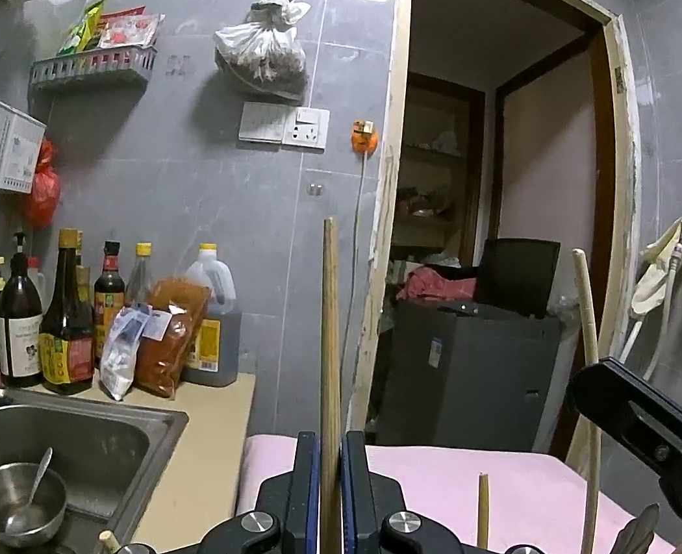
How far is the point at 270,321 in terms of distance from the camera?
77.4 centimetres

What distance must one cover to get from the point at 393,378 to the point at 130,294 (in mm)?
1193

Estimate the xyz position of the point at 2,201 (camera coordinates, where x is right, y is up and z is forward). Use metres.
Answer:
(-0.629, 0.178, 0.542)

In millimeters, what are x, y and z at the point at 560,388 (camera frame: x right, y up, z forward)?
(814, -378, 1263)

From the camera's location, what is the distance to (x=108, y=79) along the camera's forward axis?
2.070 feet

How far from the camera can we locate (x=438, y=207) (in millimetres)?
2163

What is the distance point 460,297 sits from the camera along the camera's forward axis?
181.6 cm

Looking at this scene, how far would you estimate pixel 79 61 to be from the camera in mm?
574

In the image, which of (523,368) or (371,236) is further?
(523,368)

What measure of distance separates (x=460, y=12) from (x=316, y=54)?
1.306 m

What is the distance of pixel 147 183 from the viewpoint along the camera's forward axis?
2.351ft

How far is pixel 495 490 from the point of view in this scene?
41.5 cm

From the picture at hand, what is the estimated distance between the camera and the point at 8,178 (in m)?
0.496

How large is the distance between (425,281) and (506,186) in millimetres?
663

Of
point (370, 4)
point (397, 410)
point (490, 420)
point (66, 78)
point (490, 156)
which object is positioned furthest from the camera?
point (490, 156)

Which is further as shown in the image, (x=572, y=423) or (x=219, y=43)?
(x=572, y=423)

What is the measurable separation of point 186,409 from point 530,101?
76.43 inches
